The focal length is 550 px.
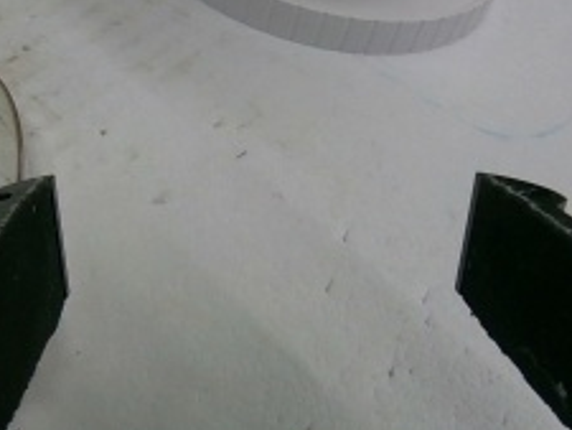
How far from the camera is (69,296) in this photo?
13.4cm

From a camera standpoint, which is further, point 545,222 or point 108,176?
point 108,176

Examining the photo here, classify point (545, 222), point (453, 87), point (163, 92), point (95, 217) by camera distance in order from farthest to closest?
point (453, 87) → point (163, 92) → point (95, 217) → point (545, 222)

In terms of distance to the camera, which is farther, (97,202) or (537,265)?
(97,202)

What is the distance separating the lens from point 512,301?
3.93 inches

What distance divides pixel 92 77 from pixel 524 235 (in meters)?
0.15

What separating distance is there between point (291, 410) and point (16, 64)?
0.14 m

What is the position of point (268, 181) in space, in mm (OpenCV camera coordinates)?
(-6, -10, 174)

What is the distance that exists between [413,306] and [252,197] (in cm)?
5.6

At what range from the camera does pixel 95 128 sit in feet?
0.56

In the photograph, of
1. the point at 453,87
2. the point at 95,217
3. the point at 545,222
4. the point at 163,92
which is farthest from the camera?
the point at 453,87

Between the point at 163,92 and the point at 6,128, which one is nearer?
the point at 6,128

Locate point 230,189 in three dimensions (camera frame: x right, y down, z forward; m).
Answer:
(-0.017, -0.008, 0.168)

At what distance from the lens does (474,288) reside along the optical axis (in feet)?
0.37

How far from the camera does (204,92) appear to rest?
7.57 inches

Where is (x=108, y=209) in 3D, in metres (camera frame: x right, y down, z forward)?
(-0.051, -0.002, 0.153)

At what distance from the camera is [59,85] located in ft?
0.58

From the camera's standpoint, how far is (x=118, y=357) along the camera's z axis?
0.419 feet

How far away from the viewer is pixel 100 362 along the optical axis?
12.6 centimetres

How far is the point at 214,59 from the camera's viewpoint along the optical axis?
0.20 metres

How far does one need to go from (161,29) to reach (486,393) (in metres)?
0.16

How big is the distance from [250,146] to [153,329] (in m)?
0.07

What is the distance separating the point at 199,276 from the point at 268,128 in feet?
0.21
